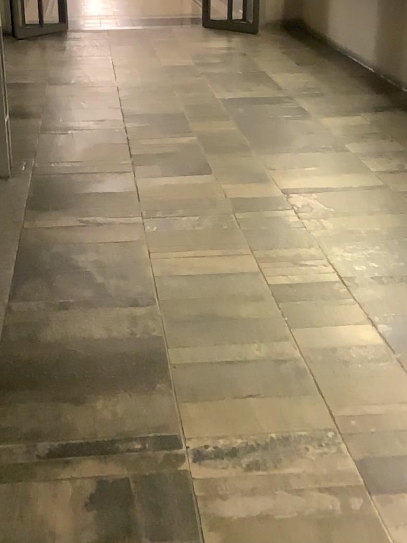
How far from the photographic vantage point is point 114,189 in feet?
14.3

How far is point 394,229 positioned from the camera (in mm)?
3921

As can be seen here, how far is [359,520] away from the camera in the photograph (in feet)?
7.10

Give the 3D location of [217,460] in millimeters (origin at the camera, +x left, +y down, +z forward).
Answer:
(-37, 522, 2364)

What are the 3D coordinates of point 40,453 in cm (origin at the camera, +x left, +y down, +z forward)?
(46, 51, 238)

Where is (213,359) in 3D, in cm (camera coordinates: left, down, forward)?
(-3, 29, 286)

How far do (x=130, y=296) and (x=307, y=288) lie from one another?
2.30ft

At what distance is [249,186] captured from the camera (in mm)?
4420

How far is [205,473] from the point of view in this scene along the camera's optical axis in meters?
2.32

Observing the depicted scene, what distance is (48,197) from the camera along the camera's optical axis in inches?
167

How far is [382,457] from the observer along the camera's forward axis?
94.2 inches

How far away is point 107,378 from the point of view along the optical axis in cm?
275

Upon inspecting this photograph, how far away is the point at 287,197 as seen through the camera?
427 cm
